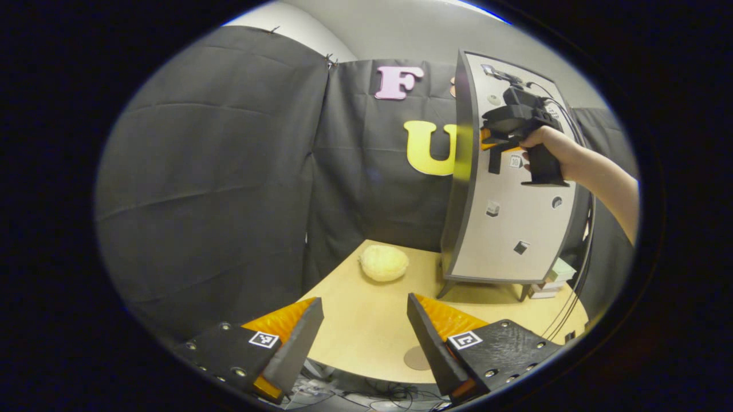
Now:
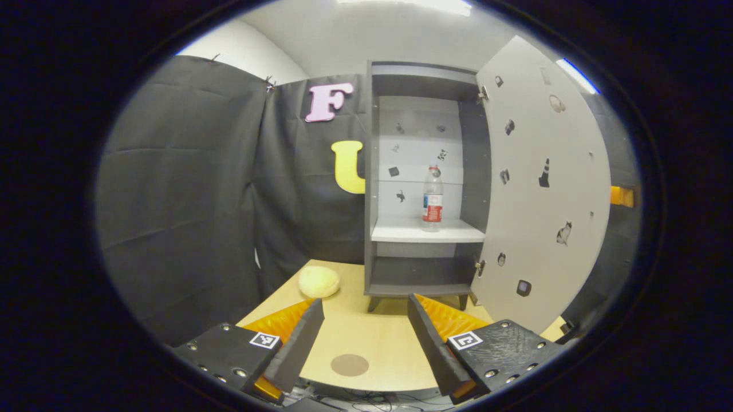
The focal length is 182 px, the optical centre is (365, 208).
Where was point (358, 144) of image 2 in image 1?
[432, 125]
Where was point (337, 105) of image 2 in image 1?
[408, 86]
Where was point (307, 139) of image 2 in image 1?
[377, 115]
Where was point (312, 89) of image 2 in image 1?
[381, 69]
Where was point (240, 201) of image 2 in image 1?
[298, 171]
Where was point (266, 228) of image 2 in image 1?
[322, 202]
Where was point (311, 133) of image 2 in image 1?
[381, 109]
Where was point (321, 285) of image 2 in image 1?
[391, 266]
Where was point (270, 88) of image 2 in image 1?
[331, 65]
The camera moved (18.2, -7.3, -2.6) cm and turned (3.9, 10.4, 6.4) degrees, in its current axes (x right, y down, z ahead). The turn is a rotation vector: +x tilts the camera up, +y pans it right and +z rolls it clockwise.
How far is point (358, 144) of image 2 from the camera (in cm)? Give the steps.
In image 1: (432, 125)
Lens distortion: too large to triangulate
Depth by eye ≈ 95.6 cm
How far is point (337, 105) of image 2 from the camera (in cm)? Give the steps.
In image 1: (408, 86)
Lens distortion: too large to triangulate
Depth by eye ≈ 96.0 cm
